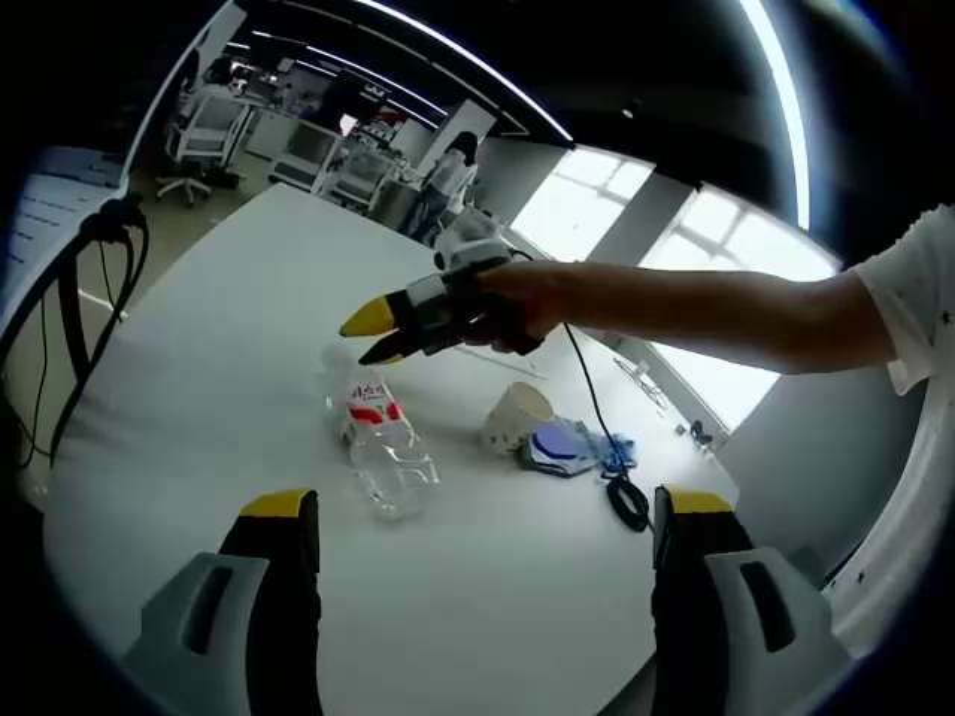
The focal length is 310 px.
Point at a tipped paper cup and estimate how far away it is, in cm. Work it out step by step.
Location: (515, 416)
Edge pixels: (485, 446), (539, 392)
Size in the image = √((539 - 485)² + (446 - 392)²) = 76 px
Real size ≈ 9.5 cm
Distance from the camera = focal length × real size / size in the image = 310 × 9.5 / 76 = 38.8 cm
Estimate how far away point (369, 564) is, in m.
0.179
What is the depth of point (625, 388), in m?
1.187
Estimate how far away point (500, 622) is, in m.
0.189
